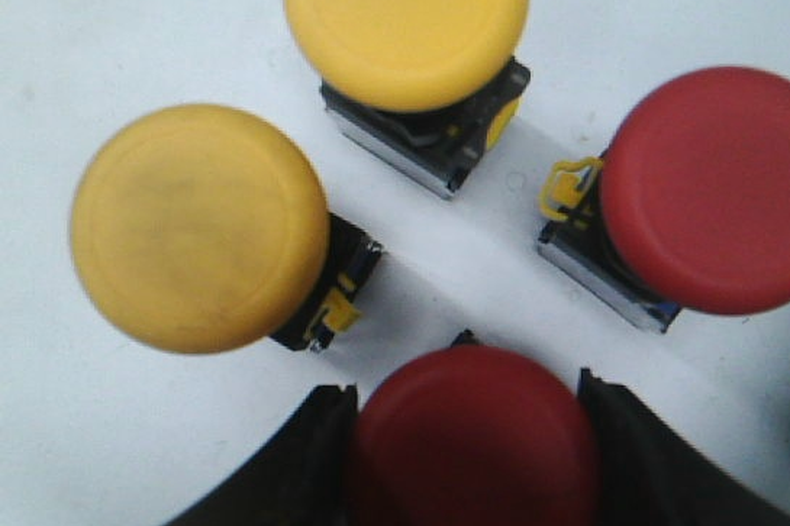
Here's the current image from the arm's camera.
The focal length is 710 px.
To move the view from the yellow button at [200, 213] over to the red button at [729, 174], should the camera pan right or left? right
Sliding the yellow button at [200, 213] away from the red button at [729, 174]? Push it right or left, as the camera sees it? left
